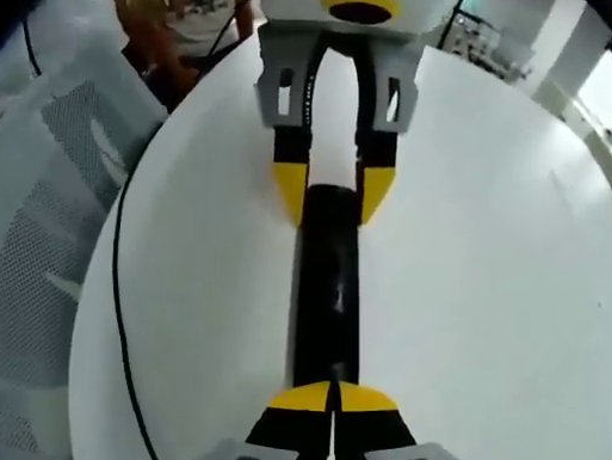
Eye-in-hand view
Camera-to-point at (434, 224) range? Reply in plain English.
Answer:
The depth is 18.9 cm.
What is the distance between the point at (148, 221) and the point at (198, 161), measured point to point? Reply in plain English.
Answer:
6.9 cm
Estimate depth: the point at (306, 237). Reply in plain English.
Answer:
The point at (306, 237) sits about 16.6 cm away.
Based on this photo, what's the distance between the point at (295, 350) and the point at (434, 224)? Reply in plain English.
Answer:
The distance is about 14.7 cm.
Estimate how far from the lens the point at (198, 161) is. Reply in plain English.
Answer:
Roughly 21.0 cm from the viewpoint.
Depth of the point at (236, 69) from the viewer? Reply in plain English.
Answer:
I'd estimate 30.7 cm.
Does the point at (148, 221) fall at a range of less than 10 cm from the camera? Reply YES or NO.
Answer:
NO
